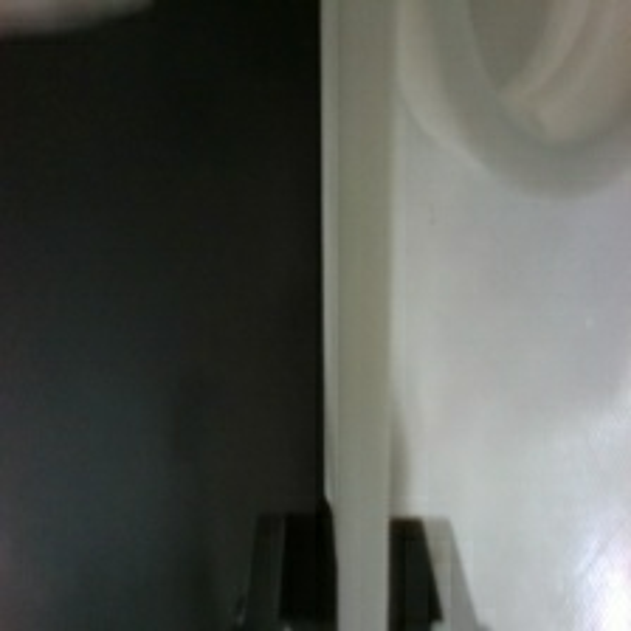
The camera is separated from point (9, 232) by 118 mm.
